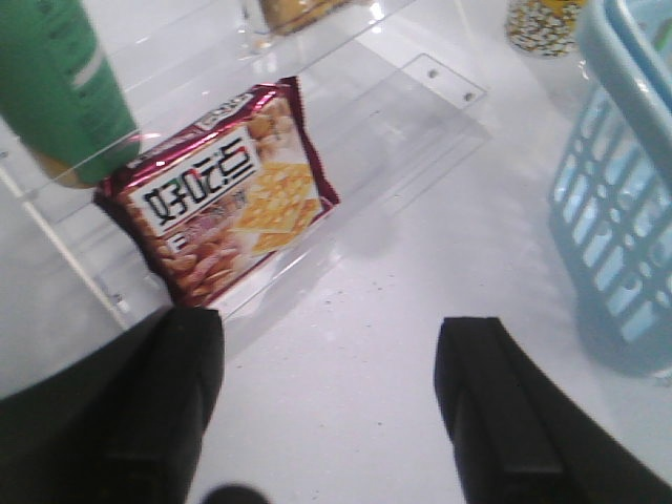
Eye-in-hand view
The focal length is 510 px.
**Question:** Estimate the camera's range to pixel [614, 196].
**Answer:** 31.1 cm

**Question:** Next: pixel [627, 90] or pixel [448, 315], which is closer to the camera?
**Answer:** pixel [627, 90]

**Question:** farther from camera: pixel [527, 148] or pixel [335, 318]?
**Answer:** pixel [527, 148]

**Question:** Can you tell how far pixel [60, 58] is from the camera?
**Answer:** 26.1 cm

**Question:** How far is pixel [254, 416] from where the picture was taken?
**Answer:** 34.9 cm

